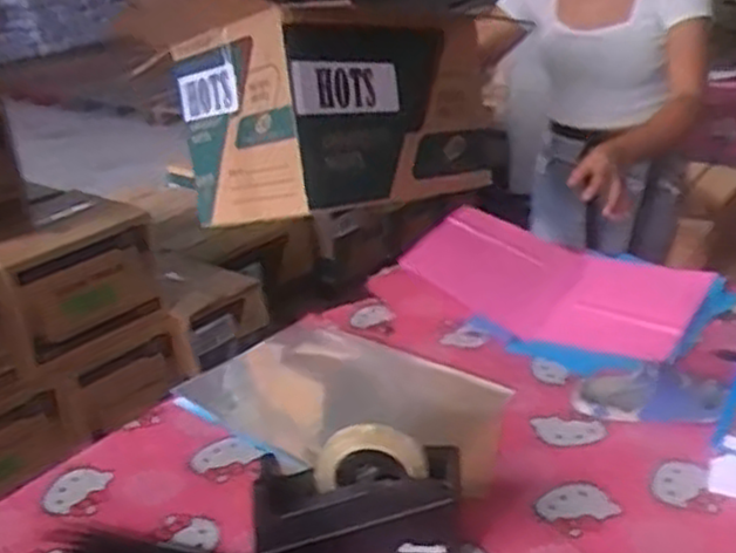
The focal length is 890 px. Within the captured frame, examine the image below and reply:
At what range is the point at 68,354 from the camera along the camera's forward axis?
229.4 centimetres

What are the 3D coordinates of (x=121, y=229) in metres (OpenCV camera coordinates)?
(-0.674, -0.129, 2.442)

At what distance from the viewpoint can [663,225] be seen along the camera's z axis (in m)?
2.002

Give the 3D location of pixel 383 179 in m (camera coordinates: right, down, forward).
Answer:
(0.026, -0.161, 1.492)

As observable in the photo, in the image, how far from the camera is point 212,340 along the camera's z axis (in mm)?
2666

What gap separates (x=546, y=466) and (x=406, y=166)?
0.679 m

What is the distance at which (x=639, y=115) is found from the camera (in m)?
1.915

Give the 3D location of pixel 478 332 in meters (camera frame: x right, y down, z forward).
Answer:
(0.162, 0.081, 1.299)

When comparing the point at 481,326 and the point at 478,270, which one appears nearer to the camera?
the point at 481,326

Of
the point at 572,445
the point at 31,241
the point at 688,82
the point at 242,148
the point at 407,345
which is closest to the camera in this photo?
the point at 572,445

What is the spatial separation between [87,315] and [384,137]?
46.30 inches

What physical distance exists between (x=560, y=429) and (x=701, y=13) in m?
1.072

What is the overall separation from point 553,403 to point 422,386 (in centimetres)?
18.1

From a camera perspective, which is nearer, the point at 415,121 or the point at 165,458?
the point at 165,458

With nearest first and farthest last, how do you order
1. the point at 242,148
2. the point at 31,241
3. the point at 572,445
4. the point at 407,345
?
the point at 572,445 → the point at 407,345 → the point at 242,148 → the point at 31,241

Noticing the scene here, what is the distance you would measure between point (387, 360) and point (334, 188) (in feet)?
1.093

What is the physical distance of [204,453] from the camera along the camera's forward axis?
106.0 cm

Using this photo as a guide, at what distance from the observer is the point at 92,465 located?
1.074m

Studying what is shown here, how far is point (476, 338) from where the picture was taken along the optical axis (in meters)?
1.288

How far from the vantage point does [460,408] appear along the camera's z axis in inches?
44.93

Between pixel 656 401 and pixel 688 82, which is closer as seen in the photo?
pixel 656 401

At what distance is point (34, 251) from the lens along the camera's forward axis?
2.218 metres

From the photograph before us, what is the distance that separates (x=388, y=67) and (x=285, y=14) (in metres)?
0.220
